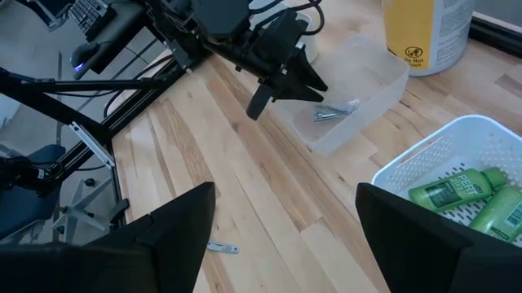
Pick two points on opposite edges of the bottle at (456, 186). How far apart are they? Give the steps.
True span ≈ 3.4 cm
Opposite edges: (453, 175), (463, 203)
Apparent span = √((463 - 453)² + (203 - 175)²) = 30 px
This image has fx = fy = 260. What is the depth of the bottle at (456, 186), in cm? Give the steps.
Depth = focal length · true span / apparent span = 260 · 3.4 / 30 = 29.5 cm
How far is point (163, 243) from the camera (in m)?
0.064
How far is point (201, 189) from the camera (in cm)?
9.7
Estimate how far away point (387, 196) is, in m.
0.089
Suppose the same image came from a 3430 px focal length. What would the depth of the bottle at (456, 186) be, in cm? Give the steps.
Depth = focal length · true span / apparent span = 3430 · 3.4 / 30 = 388.7 cm
